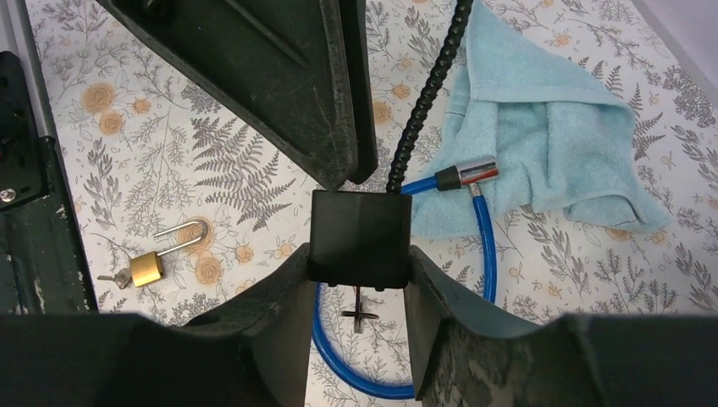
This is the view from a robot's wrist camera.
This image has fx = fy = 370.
The squat brass padlock near (x=146, y=264) lies at roughly 14 inches from the camera.
The distance separating the light-blue towel near (x=534, y=114) from the fingertips is 13 inches.
The off-center distance of the squat brass padlock near (x=146, y=264) from the gripper centerline is 8 inches to the left.
